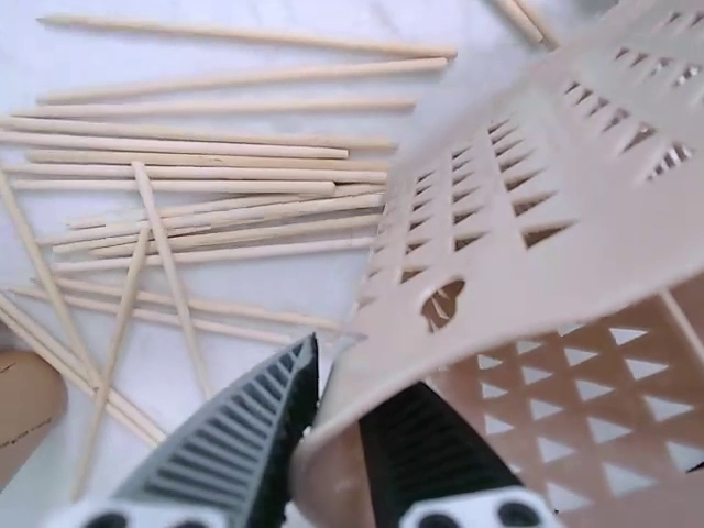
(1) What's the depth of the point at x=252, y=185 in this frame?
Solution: roughly 23.0 centimeters
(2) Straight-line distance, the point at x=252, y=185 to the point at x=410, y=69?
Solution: roughly 8.6 centimeters
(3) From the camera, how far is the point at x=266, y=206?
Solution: roughly 23.3 centimeters
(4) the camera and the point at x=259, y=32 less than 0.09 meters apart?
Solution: no
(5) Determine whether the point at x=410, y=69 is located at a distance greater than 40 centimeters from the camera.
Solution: no
